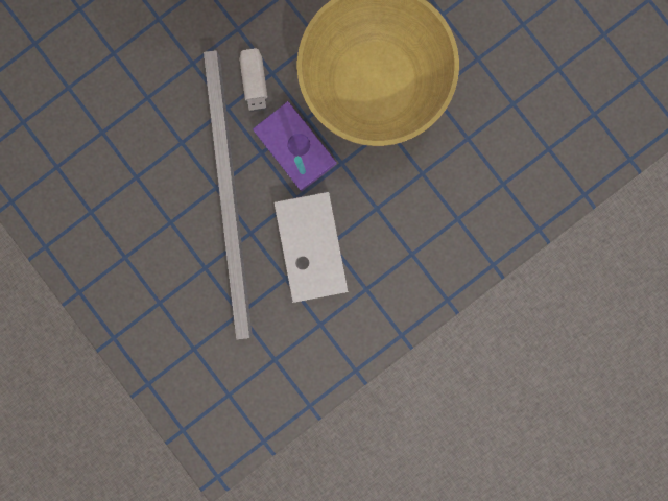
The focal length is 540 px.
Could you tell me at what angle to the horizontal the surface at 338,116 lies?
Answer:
45°
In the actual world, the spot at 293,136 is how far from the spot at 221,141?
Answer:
57 mm
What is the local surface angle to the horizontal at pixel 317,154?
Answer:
0°
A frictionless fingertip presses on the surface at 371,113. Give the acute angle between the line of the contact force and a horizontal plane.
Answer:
90°
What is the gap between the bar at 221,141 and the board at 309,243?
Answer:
31 mm
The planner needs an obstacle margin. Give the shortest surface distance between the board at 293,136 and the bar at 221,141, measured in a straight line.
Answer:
20 mm
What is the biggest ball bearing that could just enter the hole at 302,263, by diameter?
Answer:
11 mm
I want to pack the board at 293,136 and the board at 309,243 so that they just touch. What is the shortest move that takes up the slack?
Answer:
6 mm
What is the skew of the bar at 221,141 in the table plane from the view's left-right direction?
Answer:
83°
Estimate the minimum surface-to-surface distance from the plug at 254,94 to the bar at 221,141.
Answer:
16 mm
